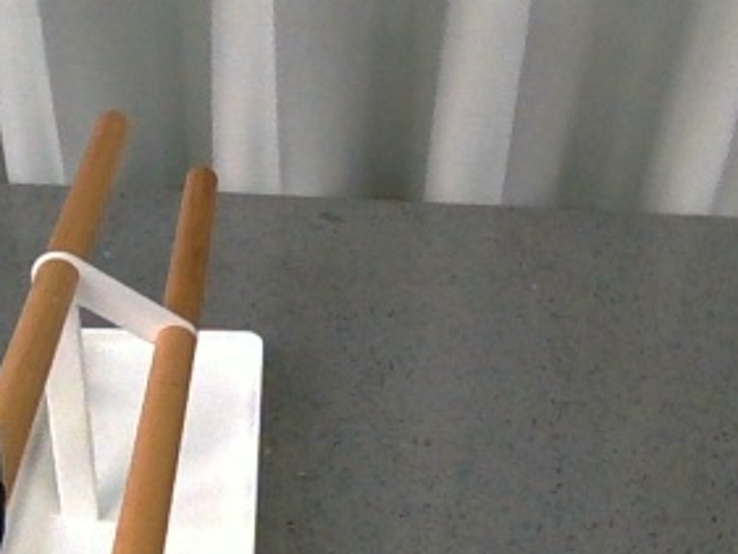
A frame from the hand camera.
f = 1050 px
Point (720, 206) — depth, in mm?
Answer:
Looks like 722 mm.
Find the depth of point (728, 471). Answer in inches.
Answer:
I'd estimate 20.0 in.
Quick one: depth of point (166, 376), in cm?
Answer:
35.2 cm or so.
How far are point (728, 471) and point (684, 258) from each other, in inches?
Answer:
About 7.6 in.
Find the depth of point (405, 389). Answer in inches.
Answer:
Looks like 21.3 in.
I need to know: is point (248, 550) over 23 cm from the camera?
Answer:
yes
